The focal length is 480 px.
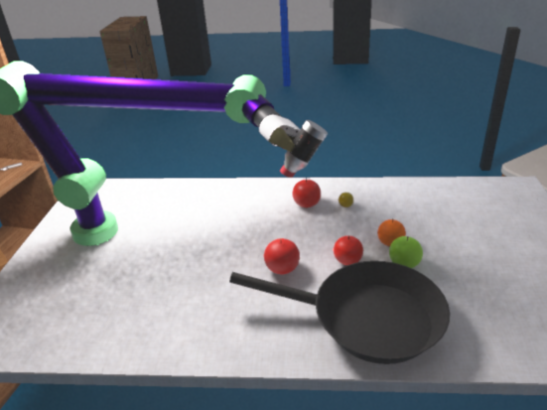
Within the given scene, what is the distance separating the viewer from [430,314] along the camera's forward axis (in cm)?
89.4

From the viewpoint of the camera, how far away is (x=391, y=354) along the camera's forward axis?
2.721 ft

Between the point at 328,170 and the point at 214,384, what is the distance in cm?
194.3

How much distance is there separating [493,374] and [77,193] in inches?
35.14

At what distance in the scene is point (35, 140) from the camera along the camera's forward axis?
3.344ft

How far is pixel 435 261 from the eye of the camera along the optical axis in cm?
102.4

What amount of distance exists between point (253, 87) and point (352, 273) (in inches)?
17.95

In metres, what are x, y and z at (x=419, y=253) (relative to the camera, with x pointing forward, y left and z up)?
(0.978, -0.299, -0.099)

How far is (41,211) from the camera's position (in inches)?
68.72

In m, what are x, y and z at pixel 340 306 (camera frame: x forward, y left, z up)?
(0.930, -0.129, -0.196)

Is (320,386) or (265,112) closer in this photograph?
(320,386)

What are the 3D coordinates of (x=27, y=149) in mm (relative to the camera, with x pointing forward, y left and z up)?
(1593, 802, 182)

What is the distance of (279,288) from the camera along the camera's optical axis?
0.907 metres

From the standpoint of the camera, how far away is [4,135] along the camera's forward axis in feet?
5.198

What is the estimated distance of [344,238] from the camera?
1014 millimetres

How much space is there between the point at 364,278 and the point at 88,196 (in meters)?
0.620

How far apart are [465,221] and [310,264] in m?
0.398

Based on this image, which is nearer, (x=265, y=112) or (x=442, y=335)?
(x=442, y=335)

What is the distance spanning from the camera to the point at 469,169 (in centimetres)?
258.7

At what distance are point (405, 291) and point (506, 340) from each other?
19.7 cm
